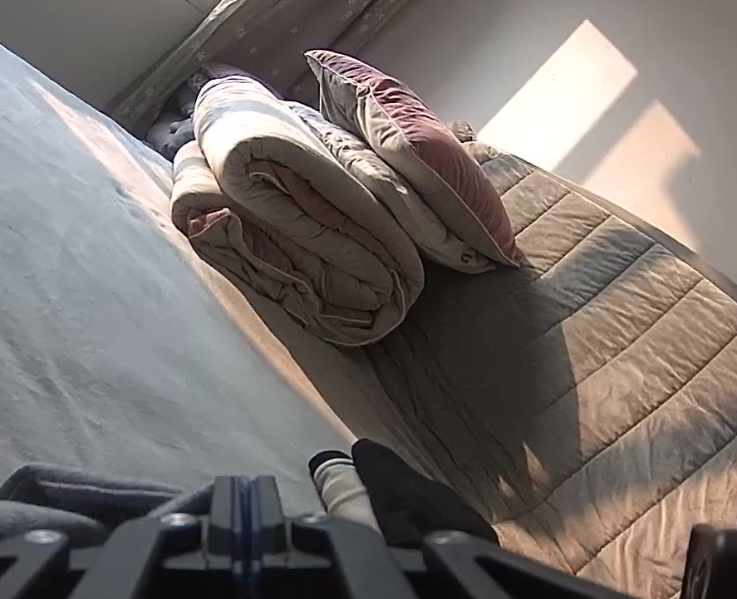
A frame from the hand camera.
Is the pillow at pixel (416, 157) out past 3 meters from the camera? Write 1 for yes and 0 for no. 0
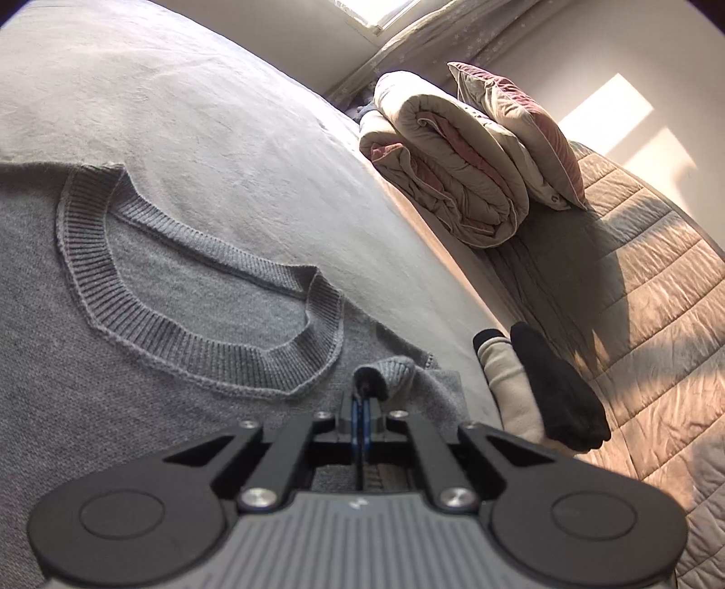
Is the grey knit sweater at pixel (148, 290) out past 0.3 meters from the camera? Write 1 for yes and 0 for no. 0
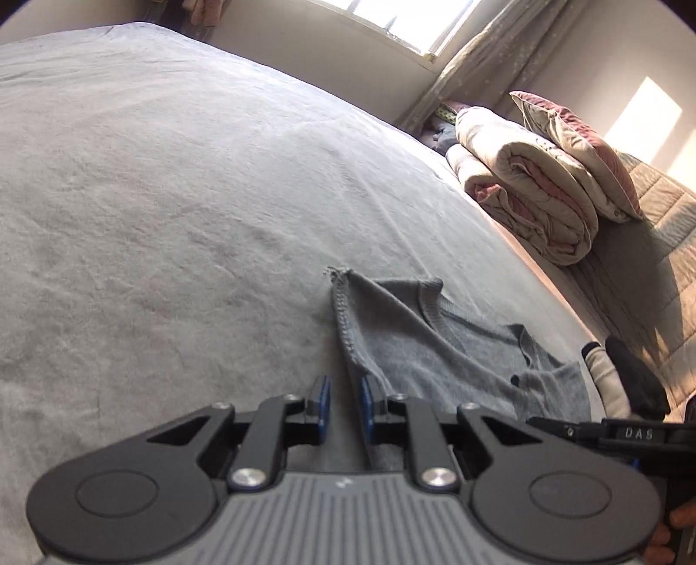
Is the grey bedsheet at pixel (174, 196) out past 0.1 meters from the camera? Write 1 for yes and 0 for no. 1
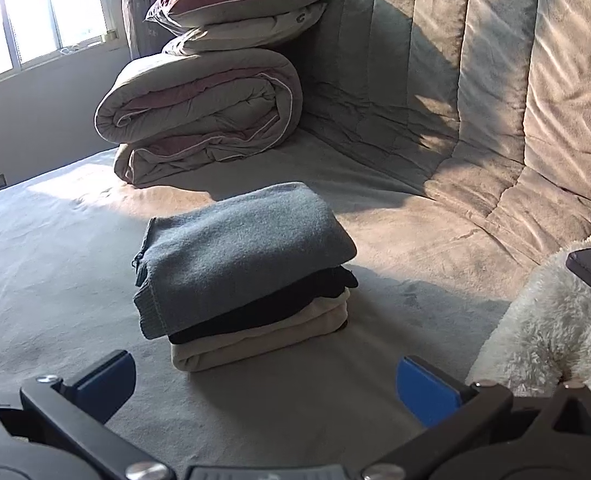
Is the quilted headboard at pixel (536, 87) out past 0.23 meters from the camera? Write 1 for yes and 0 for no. 1
